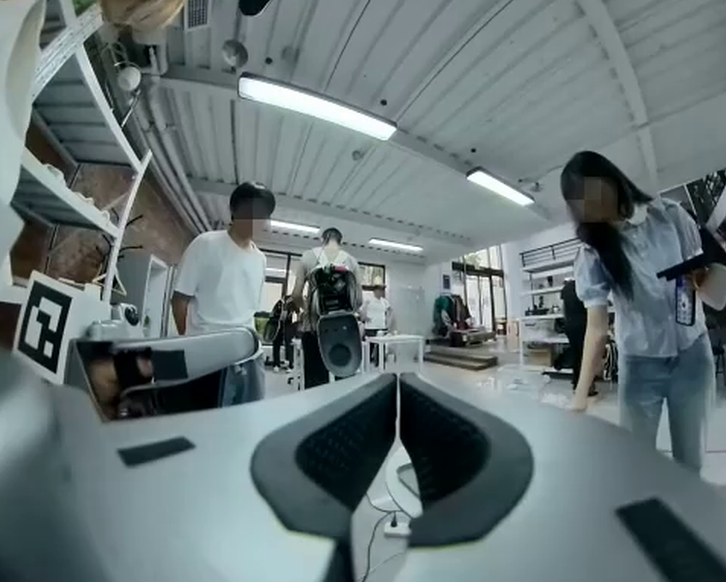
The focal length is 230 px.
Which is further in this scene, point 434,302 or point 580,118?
point 434,302

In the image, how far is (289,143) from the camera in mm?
2278

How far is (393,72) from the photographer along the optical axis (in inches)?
52.64

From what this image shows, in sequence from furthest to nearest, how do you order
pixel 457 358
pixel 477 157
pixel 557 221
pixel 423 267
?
pixel 423 267 → pixel 457 358 → pixel 557 221 → pixel 477 157

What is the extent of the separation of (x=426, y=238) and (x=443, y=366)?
114.99 inches

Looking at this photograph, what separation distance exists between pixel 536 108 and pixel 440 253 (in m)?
4.316

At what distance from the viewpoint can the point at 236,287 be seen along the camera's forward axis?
3.305 ft

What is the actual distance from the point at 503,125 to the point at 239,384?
2.905 metres

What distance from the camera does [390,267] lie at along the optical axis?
5.956 m

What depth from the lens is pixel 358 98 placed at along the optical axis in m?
1.632

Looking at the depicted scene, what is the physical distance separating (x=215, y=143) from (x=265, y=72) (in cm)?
132.8

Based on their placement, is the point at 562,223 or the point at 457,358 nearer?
the point at 562,223

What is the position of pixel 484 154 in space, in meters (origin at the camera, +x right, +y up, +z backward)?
(1.406, 1.577, -2.162)

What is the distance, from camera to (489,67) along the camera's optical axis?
1.125 m

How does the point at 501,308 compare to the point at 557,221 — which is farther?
the point at 501,308

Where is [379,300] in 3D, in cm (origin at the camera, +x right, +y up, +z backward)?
(30.3, -18.4, -420.4)

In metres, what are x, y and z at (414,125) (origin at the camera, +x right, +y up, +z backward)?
(0.486, 1.637, -1.894)

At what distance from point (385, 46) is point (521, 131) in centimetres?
163.0

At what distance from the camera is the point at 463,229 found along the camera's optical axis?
4.441 meters

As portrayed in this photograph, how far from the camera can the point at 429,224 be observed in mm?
4340

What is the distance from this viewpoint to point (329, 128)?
6.683 ft

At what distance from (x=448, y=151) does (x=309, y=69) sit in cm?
168.6

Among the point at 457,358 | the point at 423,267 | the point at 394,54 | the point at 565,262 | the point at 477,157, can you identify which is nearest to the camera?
the point at 394,54
